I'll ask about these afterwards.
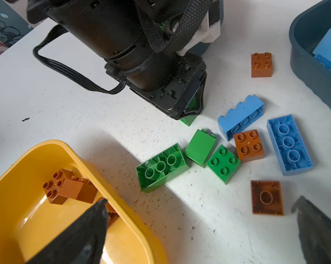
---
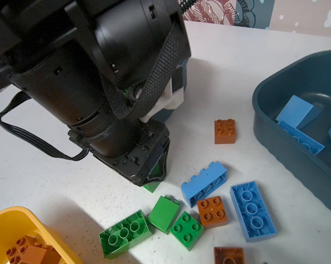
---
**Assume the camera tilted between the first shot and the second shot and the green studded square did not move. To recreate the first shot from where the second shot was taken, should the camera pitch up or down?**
down

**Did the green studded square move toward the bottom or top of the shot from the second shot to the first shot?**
top

